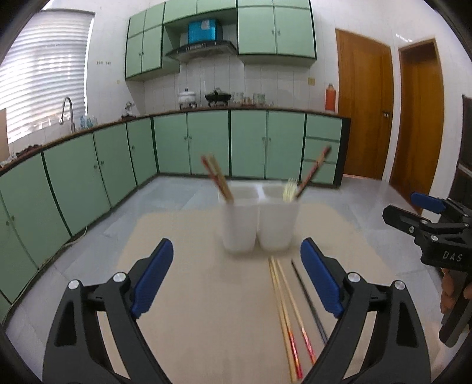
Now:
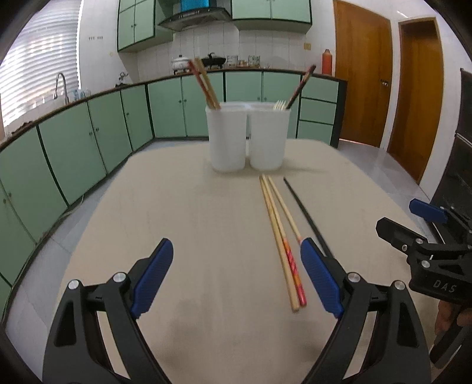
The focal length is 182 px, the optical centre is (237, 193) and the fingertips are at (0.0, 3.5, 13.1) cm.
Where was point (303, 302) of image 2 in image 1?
[300, 376]
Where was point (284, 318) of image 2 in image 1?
out of view
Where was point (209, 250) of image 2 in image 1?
[224, 338]
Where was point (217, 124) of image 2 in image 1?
[231, 214]
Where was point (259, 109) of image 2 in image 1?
[271, 200]
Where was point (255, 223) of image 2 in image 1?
[264, 313]
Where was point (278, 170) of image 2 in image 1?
[286, 250]
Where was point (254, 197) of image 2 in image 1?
[264, 285]
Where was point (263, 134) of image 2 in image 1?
[273, 221]
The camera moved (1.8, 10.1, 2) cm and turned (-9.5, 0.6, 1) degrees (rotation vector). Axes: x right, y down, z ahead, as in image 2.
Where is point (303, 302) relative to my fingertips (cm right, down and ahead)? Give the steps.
Same point in image 1: (300, 376)
Lens distortion: too large to triangulate
Depth ~ 14.1 cm
Right of the camera ~ 6.3 cm
Down from the camera ~ 10.3 cm
From the fingertips = (right, down, depth) - fingertips = (6.3, 10.3, 14.1) - (0.0, 3.5, 13.1) = (6.3, 6.8, 1.0) cm
Between the fingers? no
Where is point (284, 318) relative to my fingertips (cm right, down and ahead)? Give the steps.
Same point in image 1: out of view, so can't triangulate
Depth ~ 13.3 cm
Right of the camera ~ 4.3 cm
Down from the camera ~ 11.3 cm
From the fingertips = (right, down, depth) - fingertips = (4.3, 11.3, 13.3) - (0.0, 3.5, 13.1) = (4.3, 7.8, 0.2) cm
Between the fingers? no
